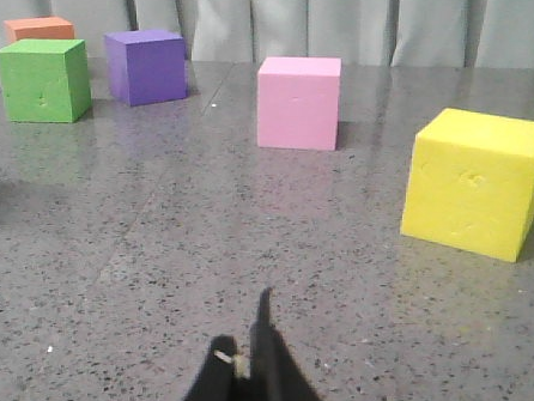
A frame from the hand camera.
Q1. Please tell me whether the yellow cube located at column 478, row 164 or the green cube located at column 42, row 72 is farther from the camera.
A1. green cube

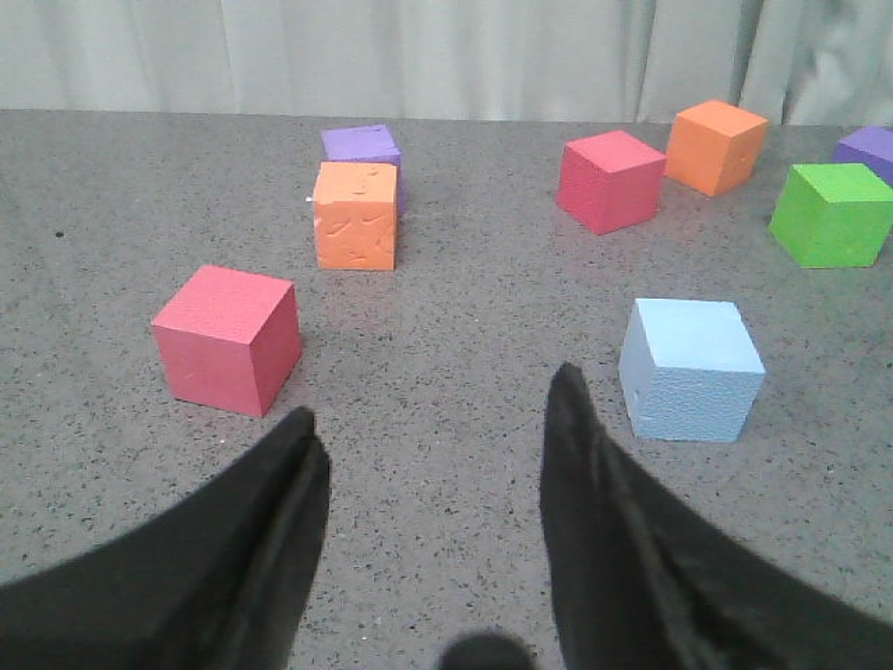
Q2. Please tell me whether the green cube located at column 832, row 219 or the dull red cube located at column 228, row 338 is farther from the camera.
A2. green cube

